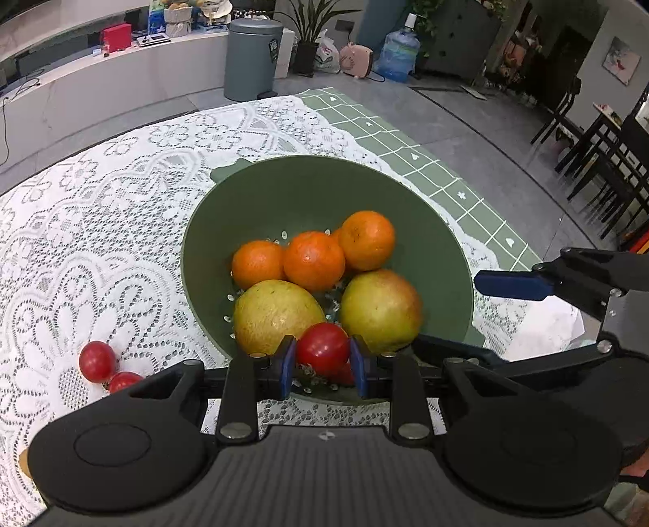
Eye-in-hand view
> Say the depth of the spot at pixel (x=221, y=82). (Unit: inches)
The camera is 49.8in from the spot at pixel (x=221, y=82).
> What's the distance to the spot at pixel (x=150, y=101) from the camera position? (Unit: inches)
Roughly 42.9in from the viewpoint.
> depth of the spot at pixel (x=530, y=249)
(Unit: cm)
Its depth is about 38.7cm.
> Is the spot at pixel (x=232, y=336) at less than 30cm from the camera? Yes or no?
yes
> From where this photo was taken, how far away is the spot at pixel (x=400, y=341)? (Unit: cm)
Looks like 20.5cm.
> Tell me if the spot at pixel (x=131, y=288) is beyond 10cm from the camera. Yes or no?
yes
